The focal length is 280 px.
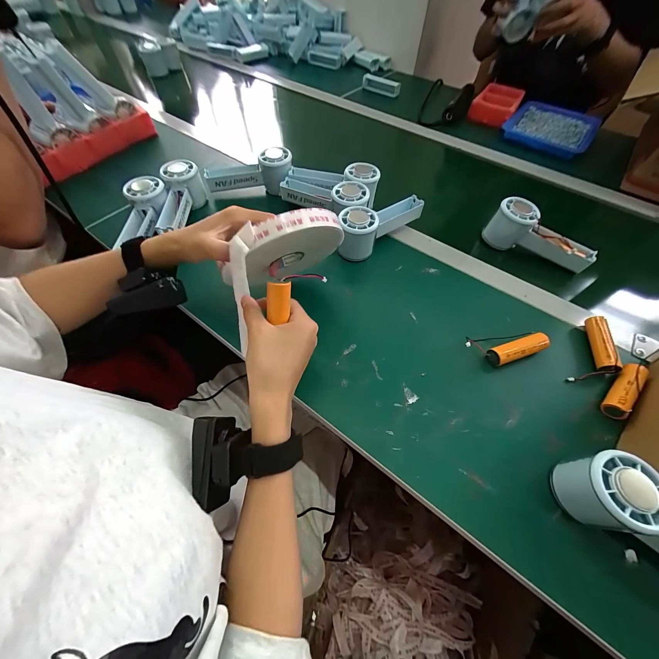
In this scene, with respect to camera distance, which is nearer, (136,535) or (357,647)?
(136,535)

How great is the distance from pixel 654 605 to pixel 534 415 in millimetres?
162

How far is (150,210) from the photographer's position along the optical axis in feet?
1.405

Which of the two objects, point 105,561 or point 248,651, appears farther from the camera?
point 248,651

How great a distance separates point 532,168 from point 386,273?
441 mm

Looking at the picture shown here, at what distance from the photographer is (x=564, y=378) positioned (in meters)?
0.336

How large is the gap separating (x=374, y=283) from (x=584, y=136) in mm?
672

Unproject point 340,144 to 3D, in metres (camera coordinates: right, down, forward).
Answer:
(0.032, -0.522, 0.791)

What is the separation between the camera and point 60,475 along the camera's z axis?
0.545 ft

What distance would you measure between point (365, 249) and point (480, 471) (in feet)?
0.989

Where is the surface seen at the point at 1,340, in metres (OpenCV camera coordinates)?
(-0.302, 0.010, 0.258)

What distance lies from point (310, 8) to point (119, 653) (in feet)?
4.353

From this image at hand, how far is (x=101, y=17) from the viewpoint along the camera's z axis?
1.057 m

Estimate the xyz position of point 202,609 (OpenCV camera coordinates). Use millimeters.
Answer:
(-75, 166, 166)

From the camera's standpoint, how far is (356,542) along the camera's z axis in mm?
685

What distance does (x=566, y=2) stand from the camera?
53.6cm

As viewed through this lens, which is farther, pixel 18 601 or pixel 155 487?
pixel 155 487

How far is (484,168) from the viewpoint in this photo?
30.63 inches

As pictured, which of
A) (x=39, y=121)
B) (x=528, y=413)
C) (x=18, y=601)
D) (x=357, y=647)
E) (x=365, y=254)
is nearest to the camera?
(x=18, y=601)

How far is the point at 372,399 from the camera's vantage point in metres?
0.317

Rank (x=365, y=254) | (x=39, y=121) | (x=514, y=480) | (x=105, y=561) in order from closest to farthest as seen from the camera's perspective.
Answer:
1. (x=105, y=561)
2. (x=514, y=480)
3. (x=365, y=254)
4. (x=39, y=121)

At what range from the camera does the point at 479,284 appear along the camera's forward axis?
1.318ft

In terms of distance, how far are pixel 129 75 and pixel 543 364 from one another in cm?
184.1
